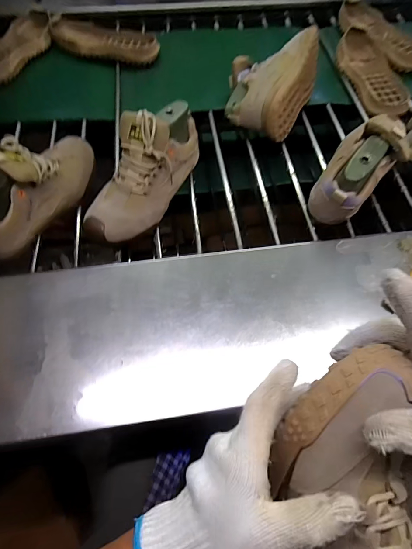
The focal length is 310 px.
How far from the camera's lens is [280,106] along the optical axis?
63.1 centimetres

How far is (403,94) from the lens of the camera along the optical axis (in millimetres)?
757

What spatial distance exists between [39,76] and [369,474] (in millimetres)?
1046

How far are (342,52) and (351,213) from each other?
0.543m

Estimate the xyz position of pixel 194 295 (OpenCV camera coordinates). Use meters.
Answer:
(-0.018, 0.032, 0.473)

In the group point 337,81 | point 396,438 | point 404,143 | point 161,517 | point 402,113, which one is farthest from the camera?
point 337,81

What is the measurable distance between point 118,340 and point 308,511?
0.306 meters

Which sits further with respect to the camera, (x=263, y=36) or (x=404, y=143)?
(x=263, y=36)

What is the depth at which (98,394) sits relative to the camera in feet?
1.300

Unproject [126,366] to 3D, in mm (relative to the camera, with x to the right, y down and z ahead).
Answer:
(-108, 124, 416)

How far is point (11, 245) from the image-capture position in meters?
0.505

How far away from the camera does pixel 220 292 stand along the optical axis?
477 millimetres

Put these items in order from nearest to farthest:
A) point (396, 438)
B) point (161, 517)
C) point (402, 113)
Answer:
1. point (396, 438)
2. point (161, 517)
3. point (402, 113)

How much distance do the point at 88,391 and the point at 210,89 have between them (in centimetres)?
73.3

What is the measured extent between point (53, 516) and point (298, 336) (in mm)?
972

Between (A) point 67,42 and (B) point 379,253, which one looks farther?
(A) point 67,42

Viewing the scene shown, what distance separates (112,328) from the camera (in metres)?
0.443

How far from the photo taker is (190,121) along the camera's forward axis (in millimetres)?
593

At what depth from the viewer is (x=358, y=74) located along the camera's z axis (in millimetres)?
791

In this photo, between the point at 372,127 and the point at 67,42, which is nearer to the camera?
the point at 372,127

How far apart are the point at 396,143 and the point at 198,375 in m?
0.476

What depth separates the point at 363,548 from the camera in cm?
21.8

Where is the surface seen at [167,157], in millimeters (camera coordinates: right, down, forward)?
(-66, -193, 530)
